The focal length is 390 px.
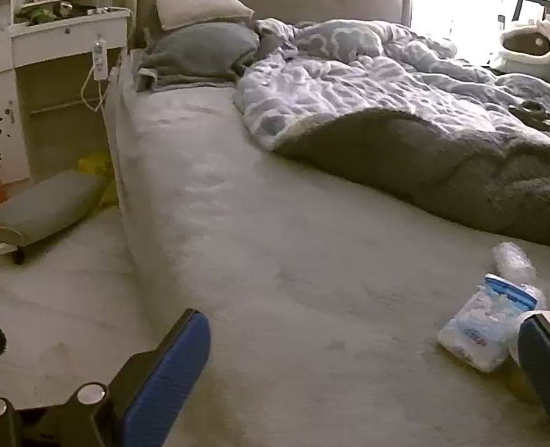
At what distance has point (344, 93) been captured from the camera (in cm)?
89.6

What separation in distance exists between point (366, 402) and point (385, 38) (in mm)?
1612

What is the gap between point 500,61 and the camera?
1.572 metres

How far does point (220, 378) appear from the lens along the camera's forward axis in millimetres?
305

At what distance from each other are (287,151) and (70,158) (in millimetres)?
1328

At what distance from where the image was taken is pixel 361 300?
1.113ft

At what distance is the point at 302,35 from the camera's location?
140.4cm

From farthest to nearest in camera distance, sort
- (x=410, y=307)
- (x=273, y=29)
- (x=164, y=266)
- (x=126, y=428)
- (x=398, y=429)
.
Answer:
(x=273, y=29)
(x=164, y=266)
(x=410, y=307)
(x=398, y=429)
(x=126, y=428)

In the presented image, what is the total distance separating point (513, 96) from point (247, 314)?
3.758 feet

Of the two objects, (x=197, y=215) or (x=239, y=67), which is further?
(x=239, y=67)

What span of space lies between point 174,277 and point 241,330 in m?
0.139

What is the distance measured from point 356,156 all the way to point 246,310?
285 millimetres

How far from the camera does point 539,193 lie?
38.3 cm

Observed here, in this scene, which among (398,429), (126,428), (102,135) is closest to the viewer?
(126,428)

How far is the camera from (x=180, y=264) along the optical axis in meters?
0.430

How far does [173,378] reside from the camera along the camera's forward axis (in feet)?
0.314

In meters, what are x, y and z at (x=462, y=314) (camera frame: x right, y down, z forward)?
(0.147, 0.075, 0.277)

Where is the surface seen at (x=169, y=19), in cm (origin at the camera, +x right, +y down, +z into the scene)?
(-41.3, -70.8, 121.6)

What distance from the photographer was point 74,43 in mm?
1207

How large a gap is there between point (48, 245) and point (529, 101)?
1.612 m

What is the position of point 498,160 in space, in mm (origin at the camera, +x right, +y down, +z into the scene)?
(292, -84, 443)

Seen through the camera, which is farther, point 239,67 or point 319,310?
point 239,67

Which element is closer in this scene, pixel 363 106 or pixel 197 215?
pixel 197 215
